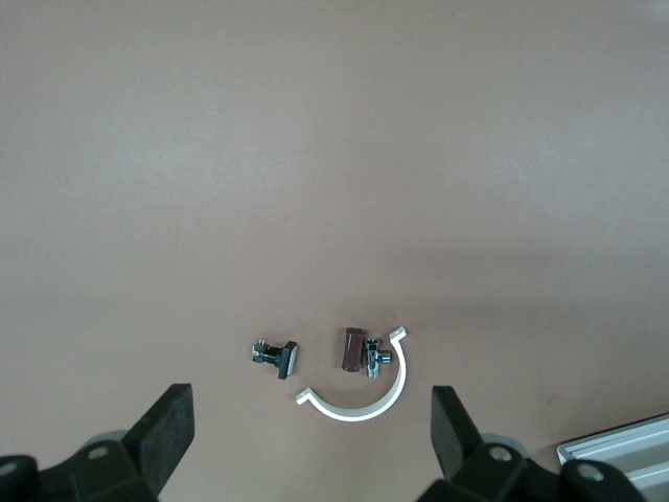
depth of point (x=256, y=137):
58.4 cm
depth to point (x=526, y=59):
57.2 cm
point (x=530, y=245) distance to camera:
61.0 cm
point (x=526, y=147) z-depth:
59.0 cm
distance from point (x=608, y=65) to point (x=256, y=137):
51.5 cm
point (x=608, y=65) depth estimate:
57.4 cm
